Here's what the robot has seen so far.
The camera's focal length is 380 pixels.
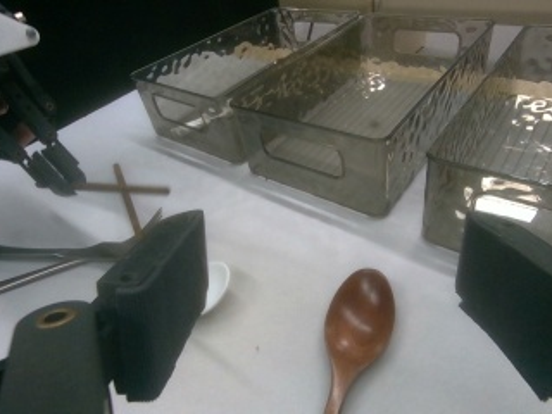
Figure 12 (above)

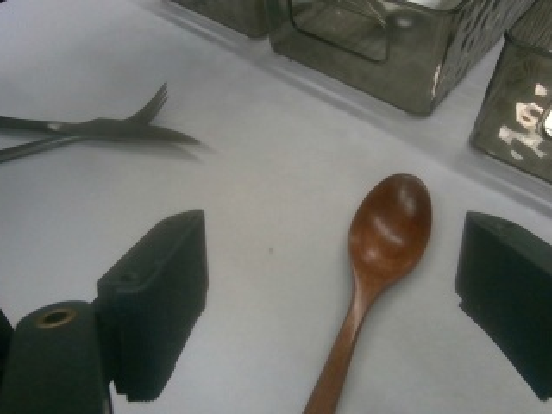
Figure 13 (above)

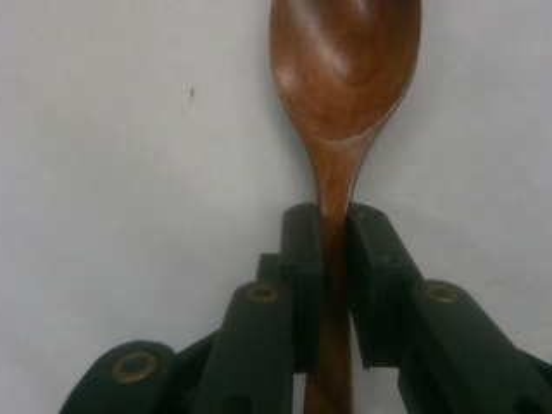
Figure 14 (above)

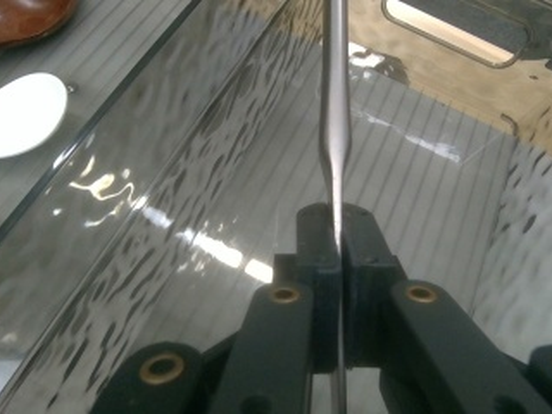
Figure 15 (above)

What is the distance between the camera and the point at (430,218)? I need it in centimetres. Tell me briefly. 21.2 centimetres, roughly.
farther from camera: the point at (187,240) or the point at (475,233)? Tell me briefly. the point at (475,233)
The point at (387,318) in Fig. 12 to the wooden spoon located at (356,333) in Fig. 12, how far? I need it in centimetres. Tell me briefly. ~2.1 centimetres
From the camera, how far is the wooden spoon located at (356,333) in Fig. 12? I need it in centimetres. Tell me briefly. About 21.8 centimetres.
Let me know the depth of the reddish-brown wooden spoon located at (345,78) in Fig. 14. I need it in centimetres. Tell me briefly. The camera is 9.1 centimetres from the reddish-brown wooden spoon located at (345,78) in Fig. 14.
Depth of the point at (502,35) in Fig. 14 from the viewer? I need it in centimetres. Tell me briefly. 11.6 centimetres from the camera.
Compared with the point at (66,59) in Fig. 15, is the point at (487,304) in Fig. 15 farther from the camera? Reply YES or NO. NO
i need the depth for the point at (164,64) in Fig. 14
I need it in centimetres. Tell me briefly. It's about 12.3 centimetres away.
